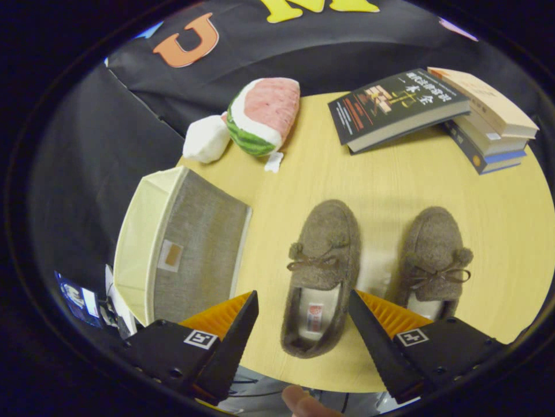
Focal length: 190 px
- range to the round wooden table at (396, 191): 24.9 centimetres
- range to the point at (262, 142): 33.0 centimetres
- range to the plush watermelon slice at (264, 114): 32.7 centimetres
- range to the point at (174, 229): 21.9 centimetres
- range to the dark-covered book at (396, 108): 22.6 centimetres
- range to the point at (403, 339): 4.9 centimetres
